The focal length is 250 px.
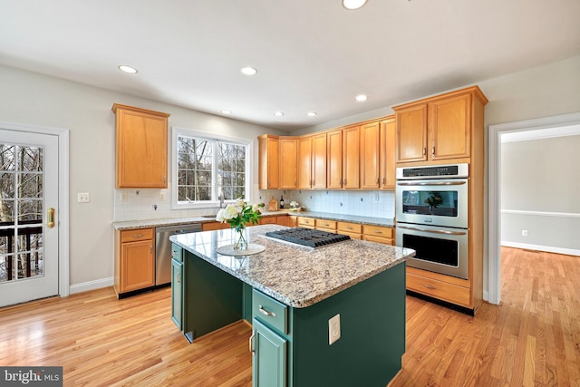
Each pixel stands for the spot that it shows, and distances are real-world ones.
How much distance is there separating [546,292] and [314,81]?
3.92 meters

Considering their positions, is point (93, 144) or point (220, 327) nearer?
point (220, 327)

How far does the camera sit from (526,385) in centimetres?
168

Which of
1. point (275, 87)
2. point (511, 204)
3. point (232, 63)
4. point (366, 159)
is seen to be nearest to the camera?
point (232, 63)

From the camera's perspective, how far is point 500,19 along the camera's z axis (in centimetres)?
186

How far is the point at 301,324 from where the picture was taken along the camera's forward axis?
3.55 feet

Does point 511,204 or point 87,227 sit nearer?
point 87,227

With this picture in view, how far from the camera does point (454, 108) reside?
8.79 feet

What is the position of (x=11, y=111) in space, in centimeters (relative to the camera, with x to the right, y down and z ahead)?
(-303, -89, 269)

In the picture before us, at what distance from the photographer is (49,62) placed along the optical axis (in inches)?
101

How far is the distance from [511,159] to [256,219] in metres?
6.55

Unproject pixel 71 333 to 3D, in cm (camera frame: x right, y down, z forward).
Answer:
(-198, 127, 224)

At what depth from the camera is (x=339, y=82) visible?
3002 mm

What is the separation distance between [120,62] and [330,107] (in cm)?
275

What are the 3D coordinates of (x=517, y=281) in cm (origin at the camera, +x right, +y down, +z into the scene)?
(324, 125, 352)

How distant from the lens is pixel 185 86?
3102 mm

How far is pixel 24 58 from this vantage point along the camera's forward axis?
247 centimetres

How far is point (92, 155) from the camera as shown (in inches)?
124

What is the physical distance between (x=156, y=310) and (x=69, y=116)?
2550 mm

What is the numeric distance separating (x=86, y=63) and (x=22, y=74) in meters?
0.87

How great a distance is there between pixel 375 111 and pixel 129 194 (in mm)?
3905

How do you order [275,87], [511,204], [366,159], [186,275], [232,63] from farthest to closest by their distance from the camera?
[511,204] > [366,159] > [275,87] > [232,63] > [186,275]
